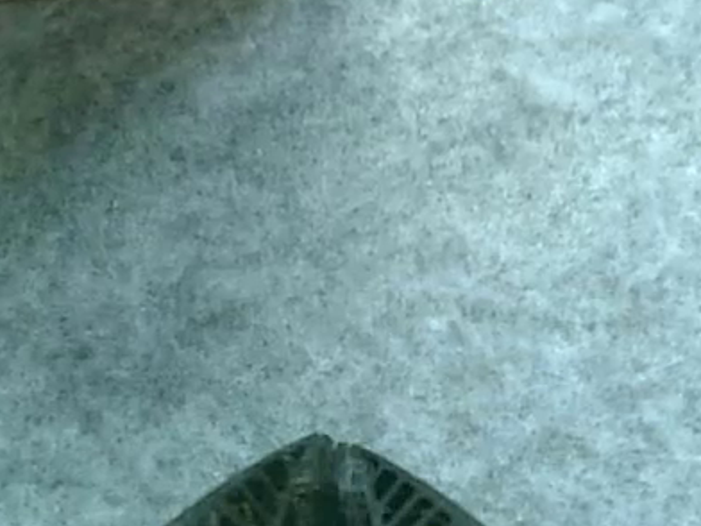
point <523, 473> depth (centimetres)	14.2
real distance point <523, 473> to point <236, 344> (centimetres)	6.1
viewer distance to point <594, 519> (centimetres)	13.7
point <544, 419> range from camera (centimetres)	14.4
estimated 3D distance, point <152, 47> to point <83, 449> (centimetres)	9.0
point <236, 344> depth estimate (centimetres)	16.1
